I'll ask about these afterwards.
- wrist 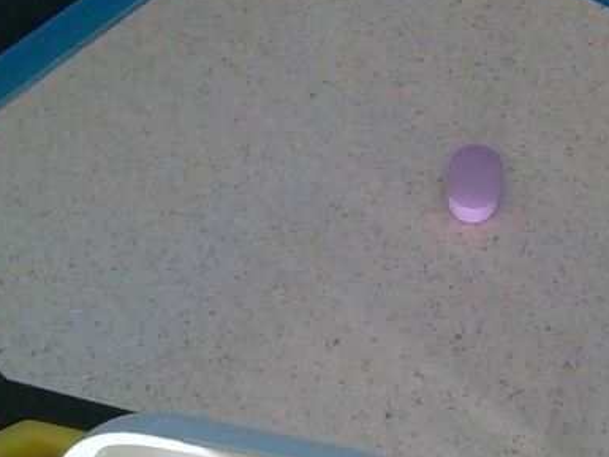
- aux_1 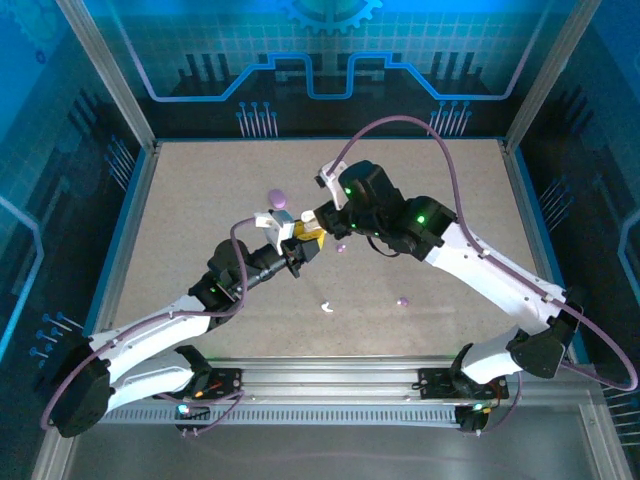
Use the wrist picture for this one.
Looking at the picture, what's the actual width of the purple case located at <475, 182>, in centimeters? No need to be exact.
Looks like 4 cm.
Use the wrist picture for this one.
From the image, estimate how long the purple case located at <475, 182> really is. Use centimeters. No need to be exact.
About 6 cm.
